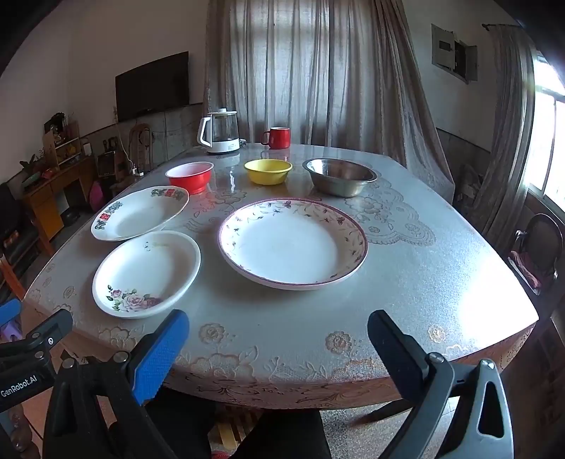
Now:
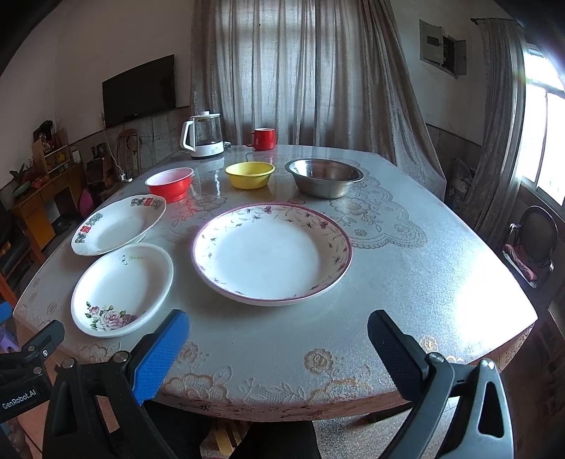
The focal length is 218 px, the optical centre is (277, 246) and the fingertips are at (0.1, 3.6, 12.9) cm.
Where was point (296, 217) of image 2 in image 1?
[315, 212]
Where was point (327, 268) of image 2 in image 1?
[344, 259]
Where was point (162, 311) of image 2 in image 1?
[188, 296]
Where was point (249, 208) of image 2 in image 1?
[270, 202]
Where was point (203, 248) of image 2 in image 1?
[227, 237]
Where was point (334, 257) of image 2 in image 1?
[351, 250]
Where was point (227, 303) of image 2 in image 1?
[252, 287]
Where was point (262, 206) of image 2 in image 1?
[282, 201]
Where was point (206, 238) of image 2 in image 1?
[230, 228]
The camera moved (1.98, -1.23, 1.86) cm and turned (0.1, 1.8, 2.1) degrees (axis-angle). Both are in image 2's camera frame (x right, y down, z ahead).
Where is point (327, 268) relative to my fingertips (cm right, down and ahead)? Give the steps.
In image 1: (344, 259)
Lens distortion: too large to triangulate
Estimated depth ~ 26.8 cm
Right of the camera = (x - centre x) * depth / focal length = (327 - 277) * 26.8 / 218 = 6.1 cm
Down from the camera = (y - centre y) * depth / focal length = (268 - 246) * 26.8 / 218 = 2.7 cm
Offset = (right, down, depth) - fingertips = (6.1, 2.7, 26.8) - (0.1, 3.6, 12.9) = (6.0, -0.9, 13.9) cm
Between the fingers? no
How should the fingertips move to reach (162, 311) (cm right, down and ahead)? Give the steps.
In image 1: (188, 296)
Lens distortion: too large to triangulate
Estimated depth ~ 21.4 cm
Right of the camera ~ -13.0 cm
Down from the camera ~ 7.4 cm
Offset = (right, down, depth) - fingertips = (-13.0, 7.4, 21.4) - (0.1, 3.6, 12.9) = (-13.1, 3.8, 8.5) cm
Between the fingers? no
